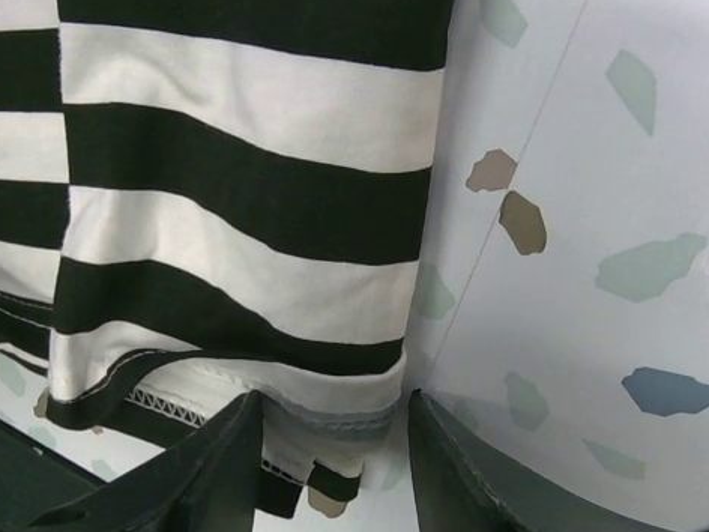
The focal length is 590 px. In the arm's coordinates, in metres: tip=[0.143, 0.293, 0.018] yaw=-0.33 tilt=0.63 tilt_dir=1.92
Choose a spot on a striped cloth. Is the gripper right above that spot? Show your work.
Striped cloth: pixel (155, 173)
Where the gripper would land: (333, 407)
Error right in the image ≈ -0.045 m
Error up in the image ≈ 0.055 m
Image right, in the arm's axes = (cos(yaw), sin(yaw)) = (cos(-0.33), sin(-0.33)) = (0.946, -0.324)
Image up, in the arm's axes = (-sin(yaw), cos(yaw)) = (0.324, 0.946)
Move = error right * image right + error up * image up = -0.045 * (0.946, -0.324) + 0.055 * (0.324, 0.946) = (-0.025, 0.067) m
Goal = tip + move = (0.143, 0.293) + (-0.025, 0.067) = (0.118, 0.360) m
Length of the move = sqrt((-0.025)^2 + 0.067^2) = 0.072 m
Lined up (within 0.02 m)? 0.072 >= 0.02, so no
